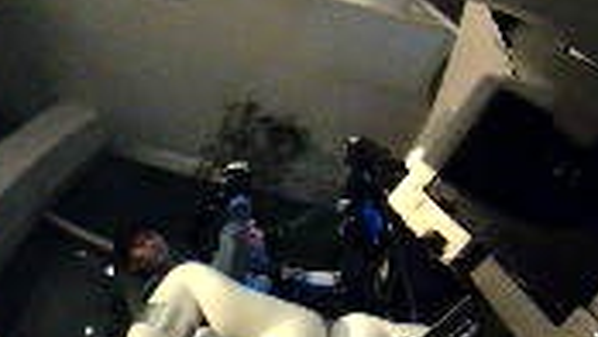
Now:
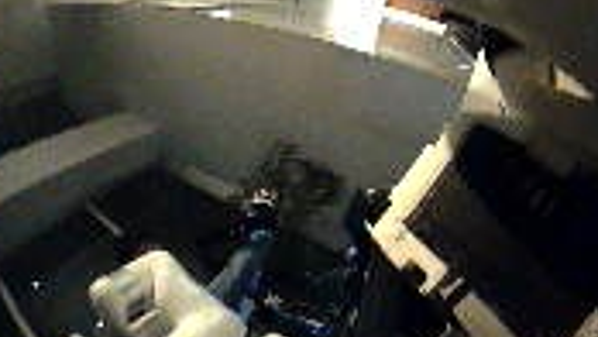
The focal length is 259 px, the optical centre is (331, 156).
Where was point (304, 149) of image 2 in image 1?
[266, 107]
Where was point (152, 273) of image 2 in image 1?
[193, 293]
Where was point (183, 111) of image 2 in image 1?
[127, 88]
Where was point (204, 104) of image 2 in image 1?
[149, 76]
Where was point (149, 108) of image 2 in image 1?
[88, 92]
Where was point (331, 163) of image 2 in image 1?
[297, 117]
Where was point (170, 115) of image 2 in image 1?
[112, 95]
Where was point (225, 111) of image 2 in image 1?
[173, 80]
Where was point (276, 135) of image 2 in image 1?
[234, 97]
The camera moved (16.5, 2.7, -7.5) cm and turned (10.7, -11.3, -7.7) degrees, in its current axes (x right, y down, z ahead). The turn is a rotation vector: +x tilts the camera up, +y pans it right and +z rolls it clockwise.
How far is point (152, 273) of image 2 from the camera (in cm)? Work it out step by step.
In image 1: (193, 293)
Lens distortion: too large to triangulate
Depth ≈ 39.8 cm
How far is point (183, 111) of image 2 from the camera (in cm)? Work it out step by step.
In image 1: (127, 88)
Lens distortion: too large to triangulate
Depth ≈ 266.1 cm
